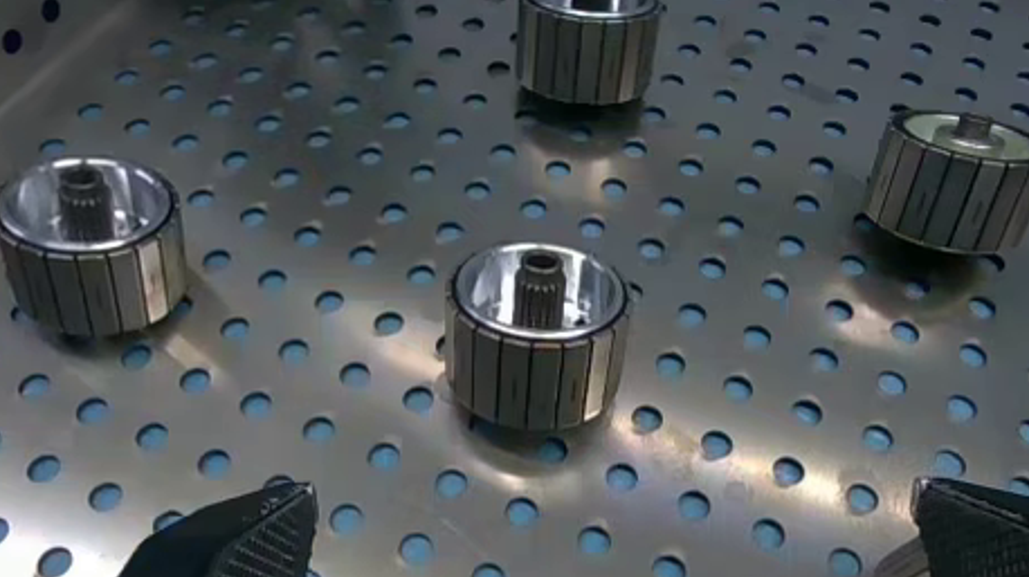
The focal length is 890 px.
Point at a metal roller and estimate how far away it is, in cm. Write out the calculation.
Position in the image: (90, 230)
Endpoints: (79, 158), (101, 334)
Apparent size = sqrt((101 - 79)**2 + (334 - 158)**2) = 177 px
Real size ~ 4.0 cm
Distance from the camera = focal length * real size / apparent size = 890 * 4.0 / 177 = 20.1 cm
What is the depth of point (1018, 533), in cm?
8.4
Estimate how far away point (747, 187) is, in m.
0.26
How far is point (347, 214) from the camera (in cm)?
24.2
